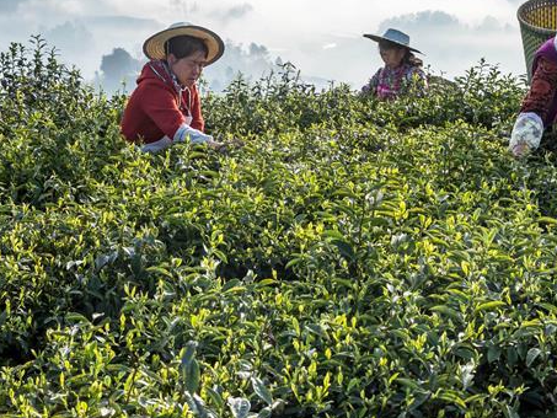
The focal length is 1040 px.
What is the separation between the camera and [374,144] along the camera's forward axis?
23.0 feet

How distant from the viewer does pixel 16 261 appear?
4.59 metres

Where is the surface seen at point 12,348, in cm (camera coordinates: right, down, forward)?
(-109, 57, 423)

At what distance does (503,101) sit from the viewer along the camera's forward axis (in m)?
8.16

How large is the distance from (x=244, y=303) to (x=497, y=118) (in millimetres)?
4269

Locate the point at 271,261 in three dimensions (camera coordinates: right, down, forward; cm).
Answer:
(-3, 24, 470)

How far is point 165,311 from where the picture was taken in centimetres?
400

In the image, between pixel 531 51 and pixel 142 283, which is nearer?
pixel 142 283

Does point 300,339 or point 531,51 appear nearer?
point 300,339

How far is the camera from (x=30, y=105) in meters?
8.04

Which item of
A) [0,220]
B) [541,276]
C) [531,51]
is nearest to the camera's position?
[541,276]

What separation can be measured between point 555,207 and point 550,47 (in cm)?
154

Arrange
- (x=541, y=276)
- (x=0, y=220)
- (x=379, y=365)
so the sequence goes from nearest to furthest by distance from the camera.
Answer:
1. (x=379, y=365)
2. (x=541, y=276)
3. (x=0, y=220)

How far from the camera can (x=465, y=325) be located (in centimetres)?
367

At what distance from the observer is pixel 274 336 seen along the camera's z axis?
3.74 meters

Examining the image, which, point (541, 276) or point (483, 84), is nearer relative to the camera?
point (541, 276)

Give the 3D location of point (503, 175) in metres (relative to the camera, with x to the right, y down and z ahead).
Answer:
(1.31, -0.20, 6.11)

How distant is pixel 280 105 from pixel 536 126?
2889 millimetres

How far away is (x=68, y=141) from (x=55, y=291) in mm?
2287

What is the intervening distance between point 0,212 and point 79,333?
170 centimetres

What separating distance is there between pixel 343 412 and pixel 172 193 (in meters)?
2.16

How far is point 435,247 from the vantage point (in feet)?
15.0

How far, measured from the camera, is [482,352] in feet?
12.1
